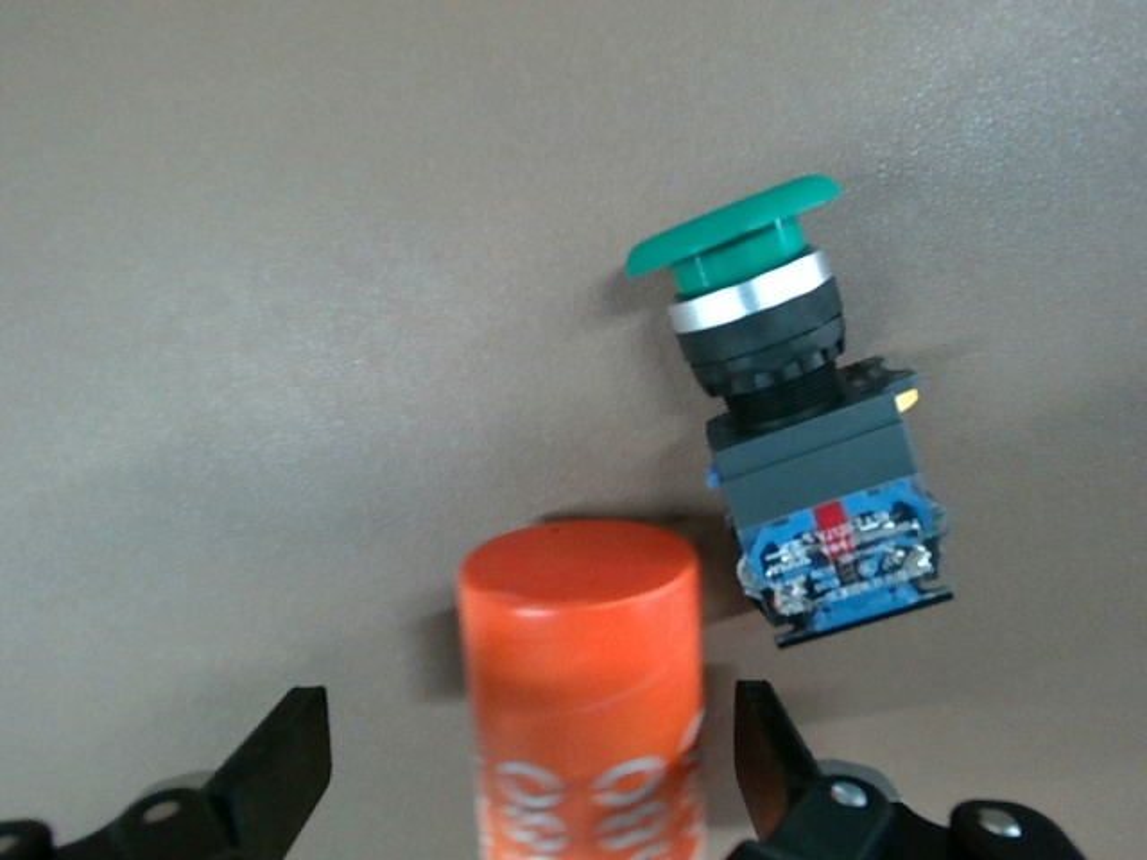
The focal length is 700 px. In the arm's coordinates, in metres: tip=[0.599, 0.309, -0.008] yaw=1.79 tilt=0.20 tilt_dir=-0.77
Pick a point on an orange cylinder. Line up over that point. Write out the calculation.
Orange cylinder: at (579, 608)
Spot straight below the gripper: (535, 700)
Gap right in the image ≈ 0.019 m
Gap up in the image ≈ 0.043 m
Image right, in the arm's axes = (cos(yaw), sin(yaw)) = (cos(1.79), sin(1.79)) = (-0.217, 0.976)
Image up, in the arm's axes = (-sin(yaw), cos(yaw)) = (-0.976, -0.217)
Move = gap right × image right + gap up × image up = 0.019 × (-0.217, 0.976) + 0.043 × (-0.976, -0.217) = (-0.046, 0.009) m
New position = tip + move = (0.599, 0.309) + (-0.046, 0.009) = (0.553, 0.318) m
Distance to move = √((-0.046)² + 0.009²) = 0.047 m
Lined up before the move (within 0.02 m)? 0.047 ≥ 0.02, so no
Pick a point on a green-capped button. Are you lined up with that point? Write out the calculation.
Green-capped button: at (750, 237)
Spot straight below the gripper: (535, 700)
Gap right in the image ≈ 0.045 m
Gap up in the image ≈ 0.103 m
Image right, in the arm's axes = (cos(yaw), sin(yaw)) = (cos(1.79), sin(1.79)) = (-0.217, 0.976)
Image up, in the arm's axes = (-sin(yaw), cos(yaw)) = (-0.976, -0.217)
Move = gap right × image right + gap up × image up = 0.045 × (-0.217, 0.976) + 0.103 × (-0.976, -0.217) = (-0.110, 0.022) m
New position = tip + move = (0.599, 0.309) + (-0.110, 0.022) = (0.489, 0.331) m
Distance to move = √((-0.110)² + 0.022²) = 0.112 m
Lined up (within 0.02 m)? 0.112 ≥ 0.02, so no
